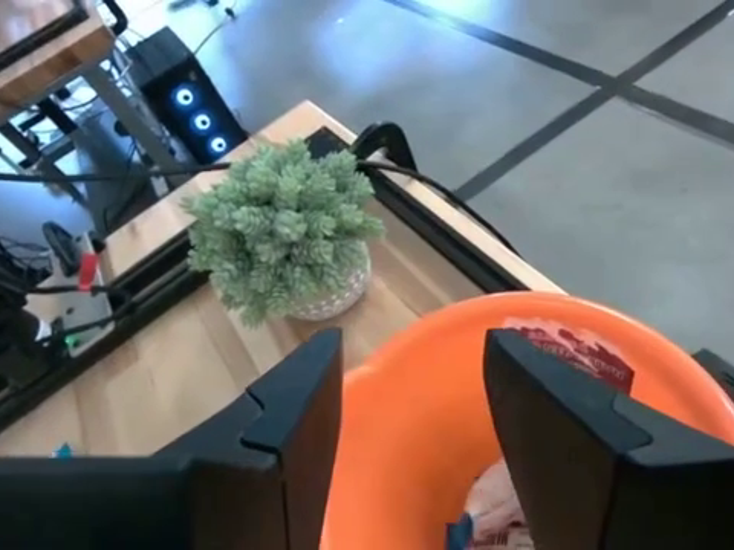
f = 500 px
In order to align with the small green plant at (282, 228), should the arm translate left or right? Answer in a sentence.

To grasp the small green plant at (282, 228), the jaws have to slide left.

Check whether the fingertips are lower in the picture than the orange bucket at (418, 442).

No.

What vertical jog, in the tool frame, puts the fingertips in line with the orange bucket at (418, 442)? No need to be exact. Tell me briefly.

You'd move 12 cm down.

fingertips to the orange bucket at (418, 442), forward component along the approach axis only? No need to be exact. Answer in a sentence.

Along the gripper's pointing direction, the orange bucket at (418, 442) lies ahead of the fingertips by 12 cm.

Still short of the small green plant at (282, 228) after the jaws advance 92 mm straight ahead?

yes

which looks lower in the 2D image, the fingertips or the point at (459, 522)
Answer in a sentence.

In the 2D image, the point at (459, 522) appears lower than the fingertips.

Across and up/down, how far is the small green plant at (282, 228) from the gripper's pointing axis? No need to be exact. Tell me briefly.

It's 8 cm left and 4 cm down.

